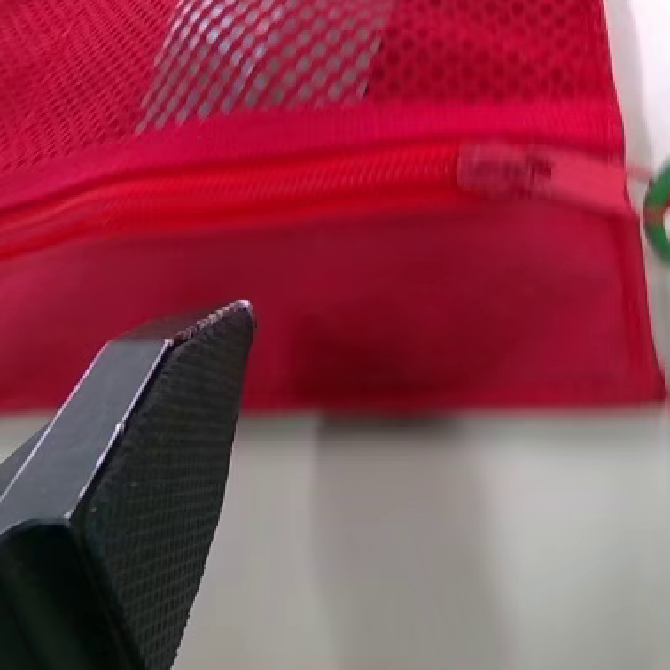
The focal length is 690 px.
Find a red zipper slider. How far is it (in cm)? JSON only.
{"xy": [513, 171], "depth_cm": 9.9}
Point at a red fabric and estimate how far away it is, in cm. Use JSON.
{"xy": [202, 94], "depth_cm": 12.0}
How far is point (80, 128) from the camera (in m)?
0.13
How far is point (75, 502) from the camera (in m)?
0.06
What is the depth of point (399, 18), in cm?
11.6
